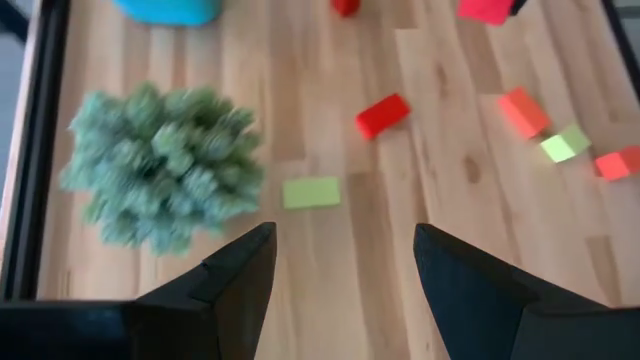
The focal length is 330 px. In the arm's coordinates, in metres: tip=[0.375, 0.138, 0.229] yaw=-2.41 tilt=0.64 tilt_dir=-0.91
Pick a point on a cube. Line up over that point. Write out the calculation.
Cube: at (570, 143)
Where the gripper would land: (322, 267)
Error right in the image ≈ 0.289 m
Error up in the image ≈ 0.137 m
Image right, in the arm's axes = (cos(yaw), sin(yaw)) = (cos(-2.41), sin(-2.41)) = (-0.744, -0.668)
Image up, in the arm's axes = (-sin(yaw), cos(yaw)) = (0.668, -0.744)
Move = error right × image right + error up × image up = 0.289 × (-0.744, -0.668) + 0.137 × (0.668, -0.744) = (-0.123, -0.295) m
New position = tip + move = (0.375, 0.138) + (-0.123, -0.295) = (0.252, -0.157) m
Distance to move = √((-0.123)² + (-0.295)²) = 0.320 m
Lined up before moving (within 0.02 m)? 0.320 ≥ 0.02, so no
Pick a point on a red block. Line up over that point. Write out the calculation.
Red block: at (383, 115)
Where the gripper would land: (322, 267)
Error right in the image ≈ 0.072 m
Error up in the image ≈ 0.172 m
Image right, in the arm's axes = (cos(yaw), sin(yaw)) = (cos(-2.41), sin(-2.41)) = (-0.744, -0.668)
Image up, in the arm's axes = (-sin(yaw), cos(yaw)) = (0.668, -0.744)
Move = error right × image right + error up × image up = 0.072 × (-0.744, -0.668) + 0.172 × (0.668, -0.744) = (0.061, -0.176) m
New position = tip + move = (0.375, 0.138) + (0.061, -0.176) = (0.436, -0.038) m
Distance to move = √(0.061² + (-0.176)²) = 0.186 m
Lined up before moving (within 0.02 m)? 0.186 ≥ 0.02, so no
